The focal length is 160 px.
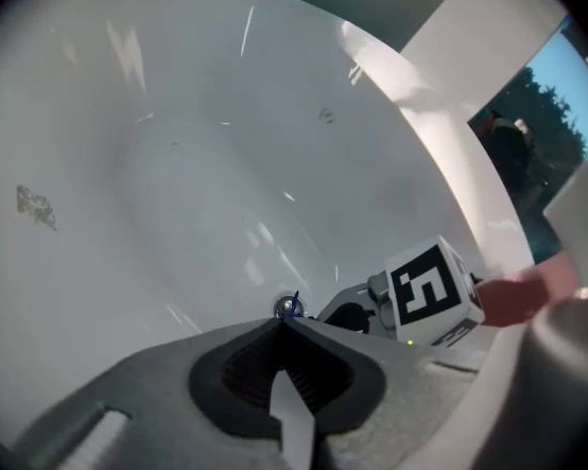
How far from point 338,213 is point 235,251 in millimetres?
235

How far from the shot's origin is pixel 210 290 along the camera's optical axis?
28.4 cm

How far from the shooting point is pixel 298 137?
1.091 feet

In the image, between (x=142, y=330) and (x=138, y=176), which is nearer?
(x=142, y=330)

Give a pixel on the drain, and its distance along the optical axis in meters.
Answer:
(284, 310), 0.321 meters

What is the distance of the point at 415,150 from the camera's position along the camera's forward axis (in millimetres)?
241

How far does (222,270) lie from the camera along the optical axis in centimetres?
30.4

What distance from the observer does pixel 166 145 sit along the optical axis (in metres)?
0.317

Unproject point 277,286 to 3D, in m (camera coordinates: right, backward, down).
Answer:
(-0.035, -0.332, 0.112)

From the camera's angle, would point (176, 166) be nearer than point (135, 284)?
No

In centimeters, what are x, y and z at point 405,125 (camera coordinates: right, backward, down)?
(20.7, -23.4, -20.1)

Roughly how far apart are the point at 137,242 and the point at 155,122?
0.344 metres

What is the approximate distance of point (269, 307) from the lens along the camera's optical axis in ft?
1.029

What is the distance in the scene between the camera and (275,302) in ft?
1.051

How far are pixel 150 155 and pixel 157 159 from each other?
0.094 feet

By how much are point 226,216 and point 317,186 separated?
0.212m

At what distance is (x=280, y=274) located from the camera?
341mm
